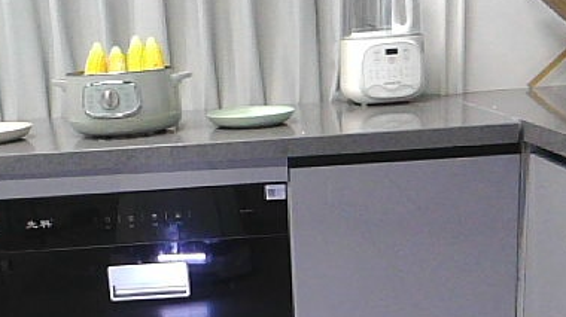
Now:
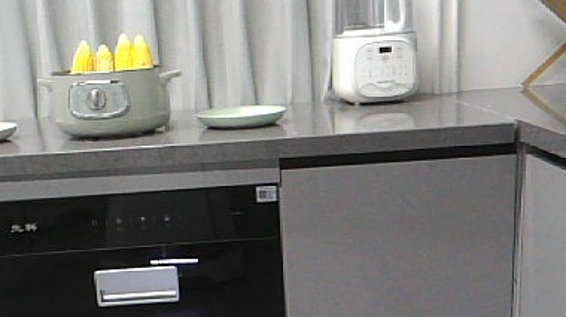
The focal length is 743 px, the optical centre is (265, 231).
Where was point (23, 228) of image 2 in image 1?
[38, 224]
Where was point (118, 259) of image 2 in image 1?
[129, 255]
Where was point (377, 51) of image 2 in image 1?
[384, 52]
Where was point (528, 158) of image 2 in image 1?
[531, 158]
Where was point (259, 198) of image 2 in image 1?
[268, 196]
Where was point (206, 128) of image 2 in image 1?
[216, 128]
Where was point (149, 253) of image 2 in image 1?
[161, 249]
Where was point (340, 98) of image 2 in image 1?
[347, 99]
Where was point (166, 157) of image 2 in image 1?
[177, 155]
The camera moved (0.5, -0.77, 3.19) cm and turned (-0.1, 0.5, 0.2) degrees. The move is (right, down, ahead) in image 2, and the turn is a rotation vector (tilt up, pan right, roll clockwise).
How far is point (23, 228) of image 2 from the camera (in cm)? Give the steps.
Same point in image 1: (38, 224)
Lens distortion: small
Corrected for the turn = (38, 224) rotated by (0.1, -0.5, -0.2) degrees = (31, 223)
Shift in x = 31 - 23 = 8 px, too small to triangulate
Depth ≈ 143.0 cm
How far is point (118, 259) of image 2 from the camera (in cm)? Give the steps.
Same point in image 1: (129, 255)
Lens distortion: small
Corrected for the turn = (129, 255) rotated by (0.1, -0.5, -0.2) degrees = (122, 254)
Shift in y = 254 - 259 = -5 px, too small to triangulate
Depth ≈ 145.6 cm
